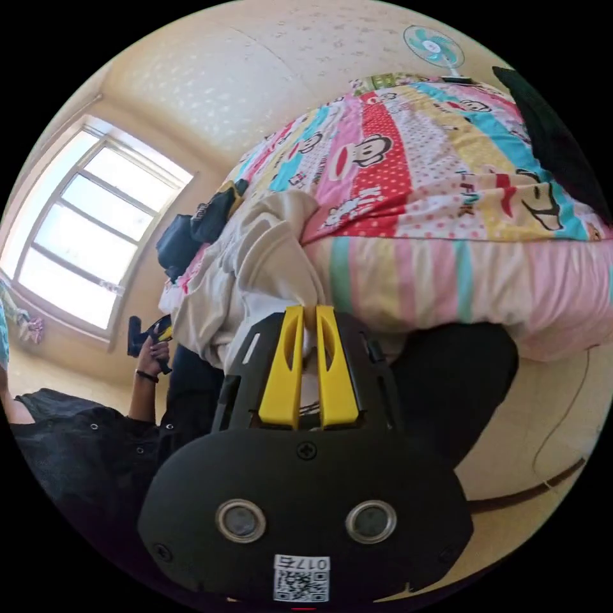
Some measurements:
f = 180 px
the spot at (278, 325) depth from viewpoint ... 9.8 centimetres
the spot at (193, 386) depth (from camera) ... 39.4 centimetres
distance from camera to the spot at (414, 260) ... 17.2 centimetres
less depth (the spot at (430, 241) vs the spot at (323, 200)) ... the spot at (430, 241)
depth reading for the spot at (407, 188) ... 20.4 centimetres
